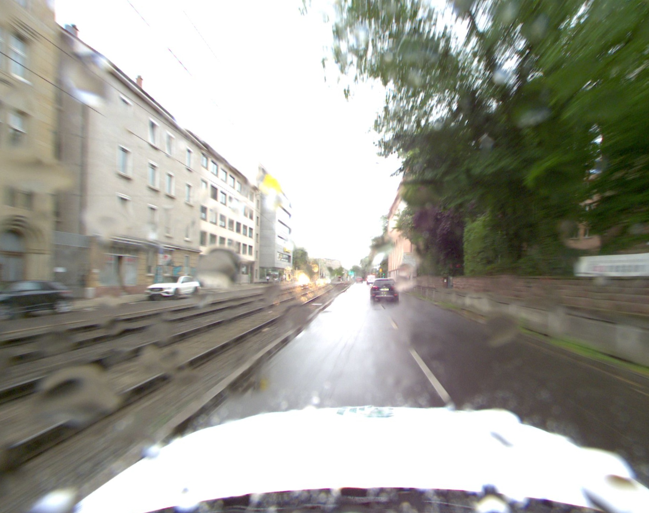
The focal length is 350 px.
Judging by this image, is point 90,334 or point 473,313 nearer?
point 90,334

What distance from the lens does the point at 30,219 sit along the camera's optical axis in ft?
62.8

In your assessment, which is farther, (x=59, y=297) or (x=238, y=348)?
(x=59, y=297)

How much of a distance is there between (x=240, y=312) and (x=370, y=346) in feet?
27.2

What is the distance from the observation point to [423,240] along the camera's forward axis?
33055 mm

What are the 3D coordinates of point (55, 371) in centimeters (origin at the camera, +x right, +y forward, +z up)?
(-416, 585, -179)

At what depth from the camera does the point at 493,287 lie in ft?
51.4

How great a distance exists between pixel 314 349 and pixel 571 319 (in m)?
5.32

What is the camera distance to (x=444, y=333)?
29.8 feet

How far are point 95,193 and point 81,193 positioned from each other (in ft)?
2.64

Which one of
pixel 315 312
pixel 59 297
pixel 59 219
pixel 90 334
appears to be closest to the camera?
pixel 90 334

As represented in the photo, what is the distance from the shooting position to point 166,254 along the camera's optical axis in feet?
100

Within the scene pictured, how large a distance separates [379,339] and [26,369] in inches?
253

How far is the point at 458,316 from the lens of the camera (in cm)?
1259

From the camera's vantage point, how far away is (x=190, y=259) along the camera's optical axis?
35.7 meters

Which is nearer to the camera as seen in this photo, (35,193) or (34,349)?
(34,349)

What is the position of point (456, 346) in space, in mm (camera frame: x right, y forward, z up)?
(2864, 7144, -1911)

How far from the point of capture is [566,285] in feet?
32.3

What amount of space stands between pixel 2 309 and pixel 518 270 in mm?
19787

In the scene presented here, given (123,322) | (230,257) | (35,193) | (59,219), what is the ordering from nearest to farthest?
(123,322) < (35,193) < (59,219) < (230,257)

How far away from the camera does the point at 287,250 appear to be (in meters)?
75.4

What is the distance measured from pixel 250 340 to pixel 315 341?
1516 mm

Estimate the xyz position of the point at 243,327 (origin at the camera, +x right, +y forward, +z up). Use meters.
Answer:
(-2.37, 10.71, -2.12)
